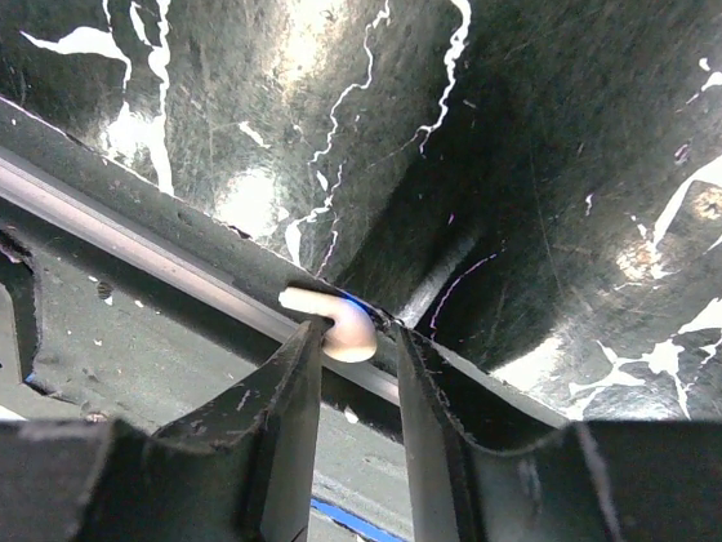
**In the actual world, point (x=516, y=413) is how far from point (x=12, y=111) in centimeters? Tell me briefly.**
Just about 15.2 centimeters.

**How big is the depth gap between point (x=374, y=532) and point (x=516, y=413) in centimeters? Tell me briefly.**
Depth difference is 10.9 centimeters.

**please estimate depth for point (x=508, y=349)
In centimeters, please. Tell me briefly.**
That's 11.7 centimeters.

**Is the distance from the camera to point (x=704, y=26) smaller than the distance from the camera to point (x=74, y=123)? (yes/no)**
Yes

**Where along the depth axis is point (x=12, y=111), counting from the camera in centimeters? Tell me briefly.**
It's about 14.0 centimeters away.

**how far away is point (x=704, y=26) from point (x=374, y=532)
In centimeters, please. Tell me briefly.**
I get 18.5 centimeters.

